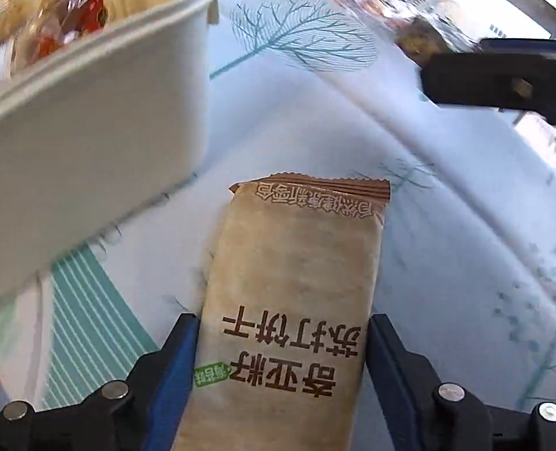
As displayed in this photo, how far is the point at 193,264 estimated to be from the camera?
0.127 metres

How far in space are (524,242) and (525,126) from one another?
83 millimetres

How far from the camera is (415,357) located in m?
0.088

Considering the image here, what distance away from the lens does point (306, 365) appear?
103mm

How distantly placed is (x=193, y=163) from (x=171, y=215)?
0.073 feet

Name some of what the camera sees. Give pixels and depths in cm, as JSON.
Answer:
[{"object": "cracker packet", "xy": [287, 333], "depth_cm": 10.6}]

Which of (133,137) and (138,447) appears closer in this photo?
(138,447)

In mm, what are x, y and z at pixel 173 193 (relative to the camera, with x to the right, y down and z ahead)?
(-42, -13, 138)

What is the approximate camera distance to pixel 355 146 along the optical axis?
0.153 m

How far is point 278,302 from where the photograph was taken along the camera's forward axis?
0.110 meters

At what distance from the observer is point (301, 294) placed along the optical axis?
0.365ft

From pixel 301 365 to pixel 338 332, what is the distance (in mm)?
16

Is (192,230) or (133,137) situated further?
(192,230)

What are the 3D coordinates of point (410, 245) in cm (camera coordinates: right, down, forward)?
(5.3, 0.8, 13.5)

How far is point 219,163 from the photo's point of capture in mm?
145

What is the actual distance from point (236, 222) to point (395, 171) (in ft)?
0.243

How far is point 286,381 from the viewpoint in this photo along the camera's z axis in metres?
0.100

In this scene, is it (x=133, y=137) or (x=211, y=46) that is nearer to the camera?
(x=133, y=137)
